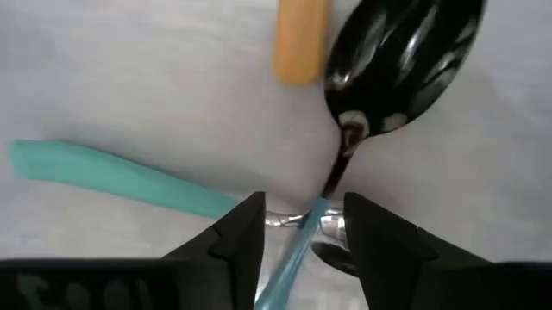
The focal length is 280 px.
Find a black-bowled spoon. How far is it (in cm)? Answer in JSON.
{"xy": [405, 52], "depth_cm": 8.9}
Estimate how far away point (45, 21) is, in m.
0.116
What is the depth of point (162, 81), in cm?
12.0
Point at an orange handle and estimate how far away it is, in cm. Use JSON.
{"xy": [301, 34], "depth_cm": 10.2}
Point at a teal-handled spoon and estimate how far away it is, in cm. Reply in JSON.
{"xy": [113, 176], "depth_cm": 13.3}
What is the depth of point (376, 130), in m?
0.103
